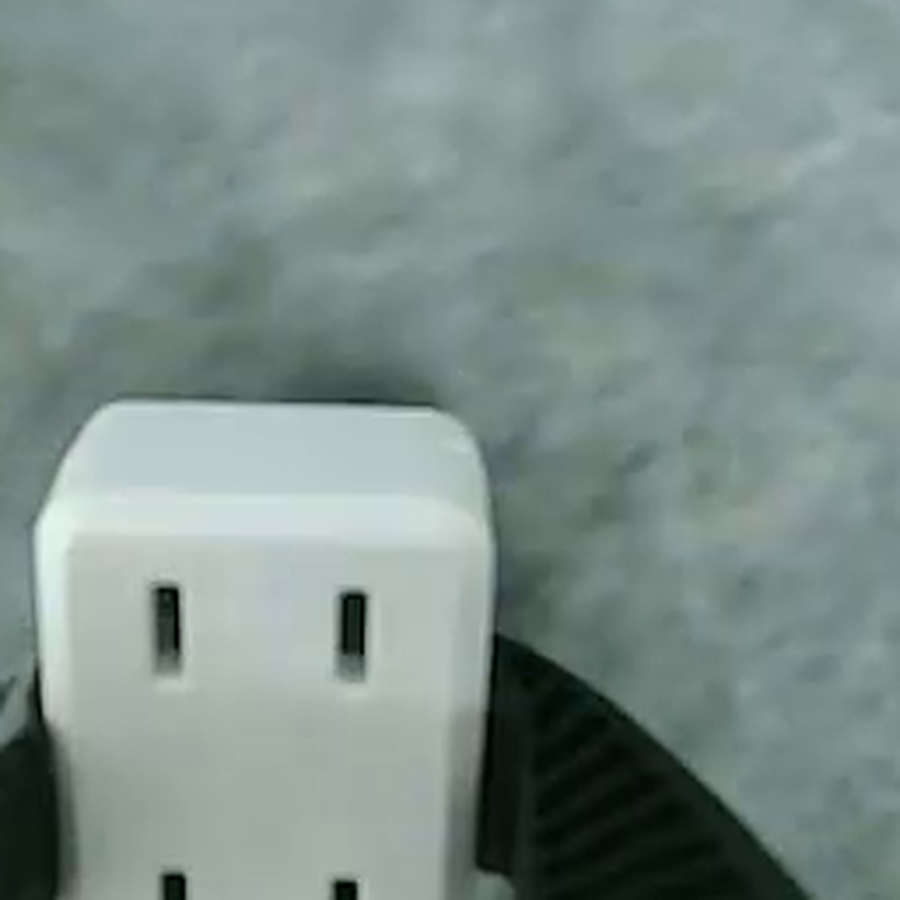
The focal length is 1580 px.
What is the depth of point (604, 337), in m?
0.127
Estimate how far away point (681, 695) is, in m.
0.136
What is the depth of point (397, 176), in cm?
12.5
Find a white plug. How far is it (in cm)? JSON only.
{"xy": [264, 579], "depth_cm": 10.7}
